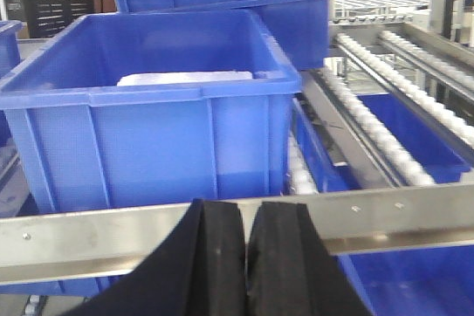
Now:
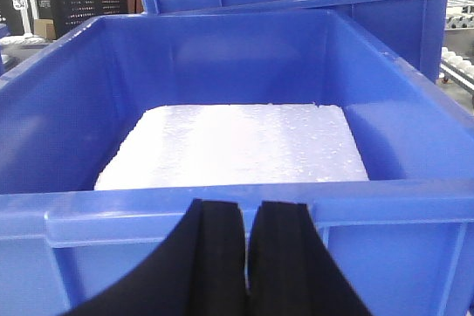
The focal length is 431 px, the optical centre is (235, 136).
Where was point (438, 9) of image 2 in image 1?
[320, 9]
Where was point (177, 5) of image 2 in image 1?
[142, 6]
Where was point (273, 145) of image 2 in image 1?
hidden
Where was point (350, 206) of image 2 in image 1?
[221, 87]
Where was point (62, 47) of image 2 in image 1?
[69, 33]
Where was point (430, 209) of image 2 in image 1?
[254, 88]
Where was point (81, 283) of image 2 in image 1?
[105, 132]
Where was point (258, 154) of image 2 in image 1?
hidden
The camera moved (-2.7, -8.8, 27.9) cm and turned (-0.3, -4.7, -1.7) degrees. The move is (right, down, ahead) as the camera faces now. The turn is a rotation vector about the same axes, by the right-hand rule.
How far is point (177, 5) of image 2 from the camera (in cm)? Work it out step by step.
Match in image 1: (142, 6)
Lens distortion: small
Corrected for the turn = (142, 6) rotated by (0.3, 4.7, 1.7) degrees = (182, 3)
Disparity in x = 182 − 177 = 5 px, too small to triangulate
Depth ≈ 64.4 cm
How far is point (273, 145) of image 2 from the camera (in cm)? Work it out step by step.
Match in image 1: hidden, so can't triangulate
Depth ≈ 43.4 cm
